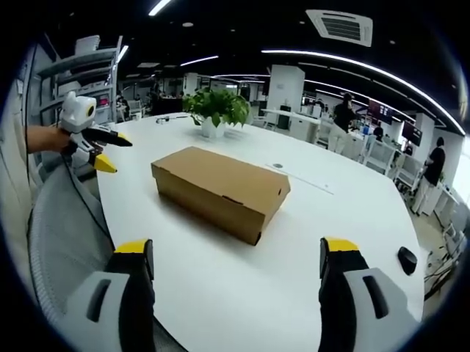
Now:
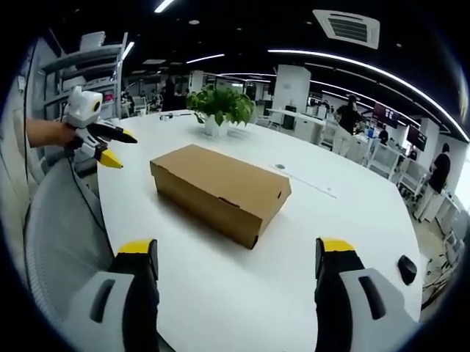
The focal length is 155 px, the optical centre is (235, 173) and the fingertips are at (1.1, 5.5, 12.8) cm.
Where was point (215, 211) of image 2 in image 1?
[218, 210]
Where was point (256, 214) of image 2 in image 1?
[259, 211]
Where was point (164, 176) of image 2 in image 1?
[166, 177]
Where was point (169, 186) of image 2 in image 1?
[172, 188]
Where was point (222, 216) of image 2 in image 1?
[226, 214]
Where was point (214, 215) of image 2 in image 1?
[218, 213]
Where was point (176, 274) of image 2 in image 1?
[178, 273]
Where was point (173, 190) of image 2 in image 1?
[175, 191]
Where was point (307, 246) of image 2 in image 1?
[309, 243]
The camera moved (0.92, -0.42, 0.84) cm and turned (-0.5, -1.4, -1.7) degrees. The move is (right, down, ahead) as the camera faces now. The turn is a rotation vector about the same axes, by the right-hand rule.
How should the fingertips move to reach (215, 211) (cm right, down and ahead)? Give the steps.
Same point in image 1: (218, 210)
Lens distortion: small
Without the rotation = (218, 210) rotated by (0.5, 1.4, 1.7) degrees = (221, 208)
Disparity in x = 221 - 215 = 6 px, too small to triangulate
Depth ≈ 27.3 cm
Right of the camera ≈ -3.7 cm
Down from the camera ≈ 7.0 cm
Offset = (right, down, depth) - fingertips = (-3.7, 7.0, 27.3) - (1.1, 5.5, 12.8) = (-4.8, 1.5, 14.5) cm
Between the fingers? no
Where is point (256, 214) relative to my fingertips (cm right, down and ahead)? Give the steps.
Same point in image 1: (259, 211)
Lens distortion: small
Without the rotation = (259, 211) rotated by (0.5, 1.4, 1.7) degrees = (262, 210)
Disparity in x = 262 - 256 = 6 px, too small to triangulate
Depth ≈ 22.6 cm
Right of the camera ≈ 3.1 cm
Down from the camera ≈ 6.3 cm
Offset = (right, down, depth) - fingertips = (3.1, 6.3, 22.6) - (1.1, 5.5, 12.8) = (2.0, 0.8, 9.8) cm
Between the fingers? no
